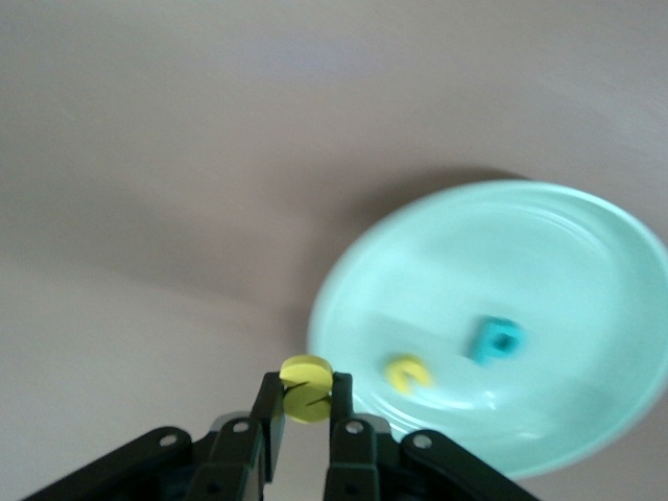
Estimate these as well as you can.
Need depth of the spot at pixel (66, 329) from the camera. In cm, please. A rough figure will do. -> 26 cm
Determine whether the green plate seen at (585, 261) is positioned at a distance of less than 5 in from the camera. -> no
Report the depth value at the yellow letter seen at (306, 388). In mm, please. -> 148 mm
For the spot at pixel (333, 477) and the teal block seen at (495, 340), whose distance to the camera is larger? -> the teal block seen at (495, 340)
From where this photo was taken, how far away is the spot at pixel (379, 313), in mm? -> 239 mm
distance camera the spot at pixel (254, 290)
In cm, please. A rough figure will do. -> 25 cm
